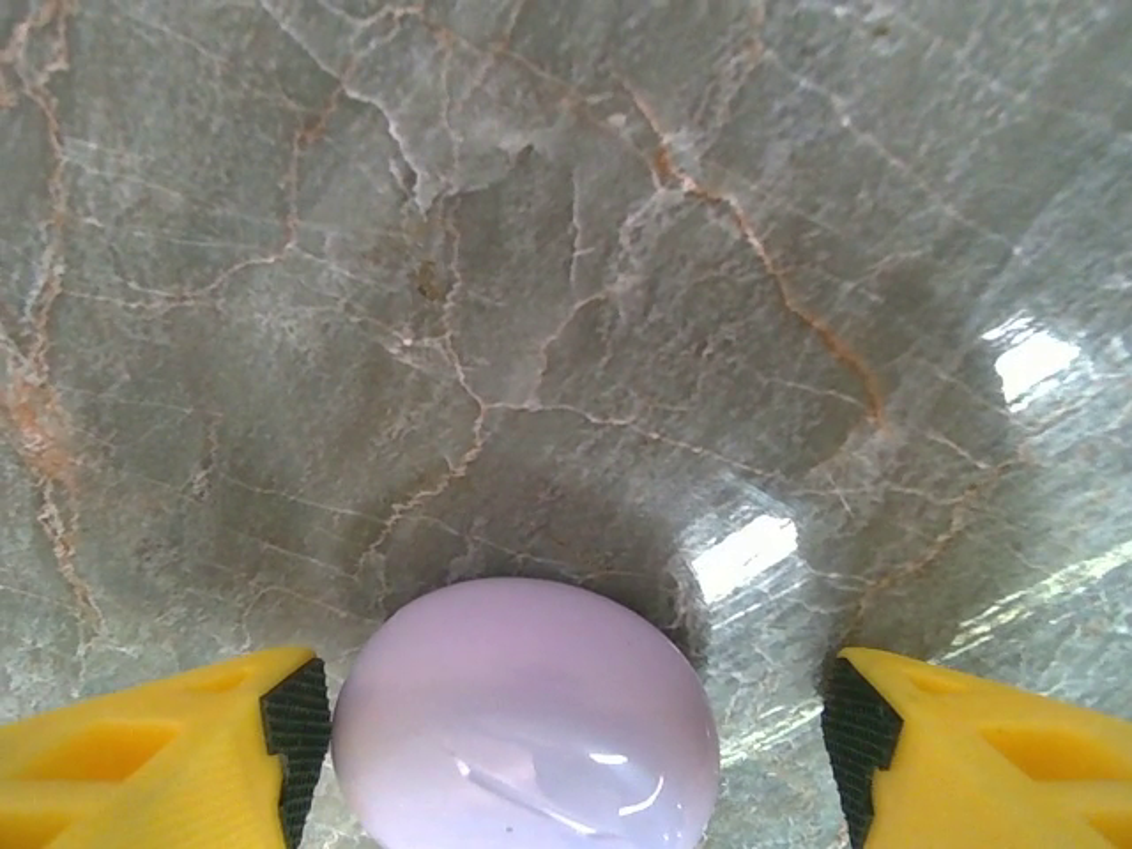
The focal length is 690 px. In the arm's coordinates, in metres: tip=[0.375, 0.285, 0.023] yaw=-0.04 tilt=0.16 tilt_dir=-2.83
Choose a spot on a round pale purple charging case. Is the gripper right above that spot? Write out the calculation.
Round pale purple charging case: pixel (517, 715)
Where the gripper would land: (575, 678)
Offset right in the picture ≈ -0.005 m
Offset up in the picture ≈ 0.007 m (as if seen from straight overhead; perspective puts the point's pixel below the landing spot)
Picture right, in the arm's axes = (cos(yaw), sin(yaw)) = (cos(-0.04), sin(-0.04)) = (0.999, -0.040)
Picture up, in the arm's axes = (-sin(yaw), cos(yaw)) = (0.040, 0.999)
Move = offset right * picture right + offset up * picture up = -0.005 * (0.999, -0.040) + 0.007 * (0.040, 0.999) = (-0.005, 0.007) m
Goal = tip + move = (0.375, 0.285) + (-0.005, 0.007) = (0.370, 0.292) m
Length of the move = sqrt((-0.005)^2 + 0.007^2) = 0.009 m
Lined up (within 0.02 m)? 0.009 < 0.02, so yes
